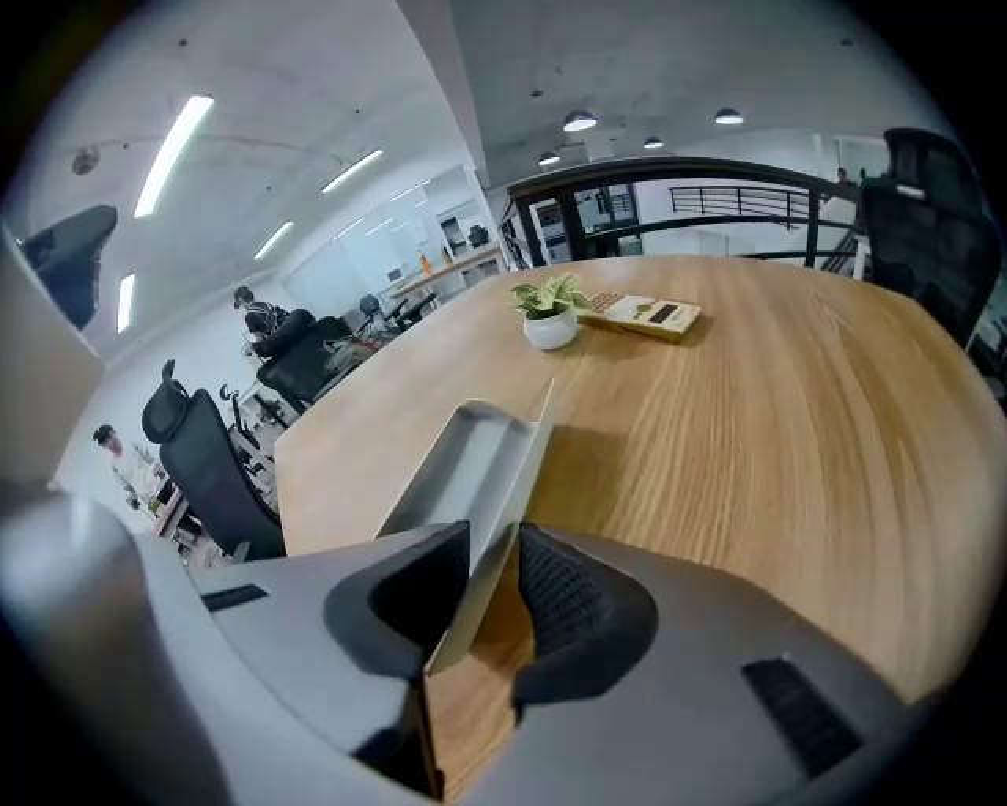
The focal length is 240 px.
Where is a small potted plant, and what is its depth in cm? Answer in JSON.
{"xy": [551, 306], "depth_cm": 21.7}
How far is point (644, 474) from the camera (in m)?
0.13
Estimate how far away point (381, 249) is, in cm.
390.7
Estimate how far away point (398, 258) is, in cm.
406.8
